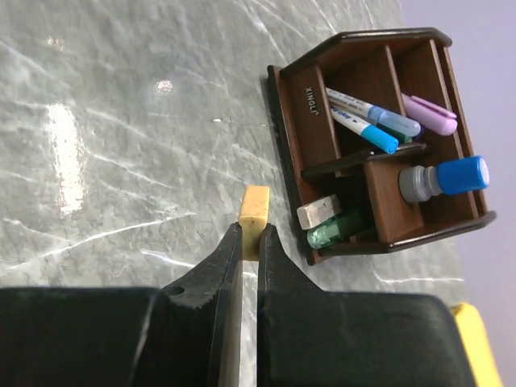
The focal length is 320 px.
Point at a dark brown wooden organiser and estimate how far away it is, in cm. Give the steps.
Location: (372, 66)
Opposite edges: (347, 32), (402, 248)
Size in the image = √((402 − 347)² + (248 − 32)²) = 223 px
True size ≈ 18.4 cm
Distance = focal length × true size / size in the image = 320 × 18.4 / 223 = 26.4 cm
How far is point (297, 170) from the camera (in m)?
0.30
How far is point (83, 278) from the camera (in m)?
0.18
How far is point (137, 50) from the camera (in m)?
0.23
